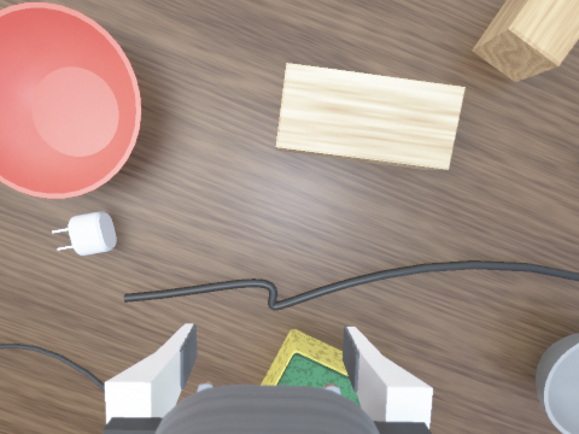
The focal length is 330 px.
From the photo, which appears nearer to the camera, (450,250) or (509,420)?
(450,250)

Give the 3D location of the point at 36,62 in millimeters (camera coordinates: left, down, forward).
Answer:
(171, -104, 214)

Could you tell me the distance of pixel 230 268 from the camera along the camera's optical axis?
251 mm

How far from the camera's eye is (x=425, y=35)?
0.234m

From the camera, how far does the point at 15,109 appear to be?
21.7 cm

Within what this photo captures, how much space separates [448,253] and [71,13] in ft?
0.979

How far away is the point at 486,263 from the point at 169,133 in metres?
0.253

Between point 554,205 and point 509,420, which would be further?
point 509,420

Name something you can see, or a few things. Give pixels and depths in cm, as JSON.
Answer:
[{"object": "block", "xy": [368, 117], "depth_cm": 20.3}, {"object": "bowl", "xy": [46, 100], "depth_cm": 22.3}, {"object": "charger", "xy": [91, 233], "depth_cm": 21.9}]

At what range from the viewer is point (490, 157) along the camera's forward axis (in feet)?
0.814

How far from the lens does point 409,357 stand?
26.8cm

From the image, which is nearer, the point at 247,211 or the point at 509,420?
the point at 247,211

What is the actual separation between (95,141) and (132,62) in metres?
0.062

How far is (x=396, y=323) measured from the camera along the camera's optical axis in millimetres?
264

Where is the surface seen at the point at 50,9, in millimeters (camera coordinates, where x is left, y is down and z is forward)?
(142, -123, 188)

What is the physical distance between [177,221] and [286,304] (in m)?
0.103

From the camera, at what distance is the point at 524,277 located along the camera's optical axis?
263 millimetres

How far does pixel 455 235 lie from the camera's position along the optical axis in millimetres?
256
